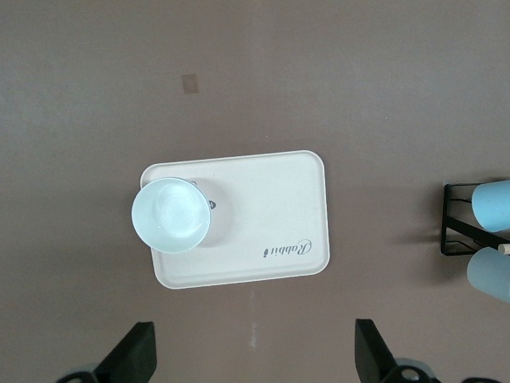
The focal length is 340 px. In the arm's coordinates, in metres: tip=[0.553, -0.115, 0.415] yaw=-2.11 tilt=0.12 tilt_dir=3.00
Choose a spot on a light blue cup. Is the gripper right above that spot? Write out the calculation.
Light blue cup: pixel (505, 204)
Where the gripper would land: (260, 187)
Offset right in the image ≈ 0.340 m
Offset up in the image ≈ -0.013 m
Image right, in the arm's axes = (cos(yaw), sin(yaw)) = (cos(-2.11), sin(-2.11)) = (-0.513, -0.858)
Image up, in the arm's axes = (-sin(yaw), cos(yaw)) = (0.858, -0.513)
Move = offset right × image right + offset up × image up = 0.340 × (-0.513, -0.858) + (-0.013) × (0.858, -0.513) = (-0.186, -0.285) m
Target = tip + move = (0.553, -0.115) + (-0.186, -0.285) = (0.367, -0.400) m
Length of the move = √((-0.186)² + (-0.285)²) = 0.340 m
Lined up (within 0.02 m)? 0.340 ≥ 0.02, so no
